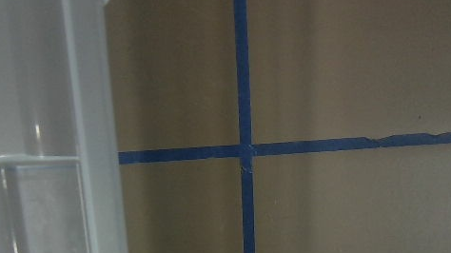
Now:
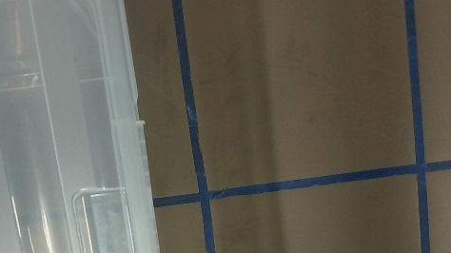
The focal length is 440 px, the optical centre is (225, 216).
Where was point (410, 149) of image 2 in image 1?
[233, 125]
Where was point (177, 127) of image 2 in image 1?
out of view
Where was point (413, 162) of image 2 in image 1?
[236, 142]
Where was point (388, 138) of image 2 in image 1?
[204, 107]
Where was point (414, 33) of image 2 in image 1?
out of view
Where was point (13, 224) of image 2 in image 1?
out of view
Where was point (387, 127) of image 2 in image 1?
[203, 93]
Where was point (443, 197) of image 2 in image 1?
[274, 189]
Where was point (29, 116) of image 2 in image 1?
out of view
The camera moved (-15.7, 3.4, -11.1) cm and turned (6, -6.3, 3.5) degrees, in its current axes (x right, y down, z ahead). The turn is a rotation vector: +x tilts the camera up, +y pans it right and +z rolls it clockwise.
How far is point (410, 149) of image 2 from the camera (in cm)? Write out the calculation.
Match in image 1: (233, 125)
Lens distortion: small
Without the rotation = (233, 125) rotated by (-6, 6.3, -3.5) degrees = (277, 170)
Shift in x = 277 - 410 = -133 px
Pixels from centre = 277 - 225 = 52 px
Depth = (focal length * move right - pixels from centre * move ahead) / shift = (440 * (-15.7) - 52 * (-11.1)) / (-133) = (-6908 - (-577.2)) / (-133) = -6330.8 / (-133) = 47.6 cm
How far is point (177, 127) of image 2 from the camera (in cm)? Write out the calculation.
Match in image 1: out of view, so can't triangulate
Estimated depth ≈ 46.8 cm
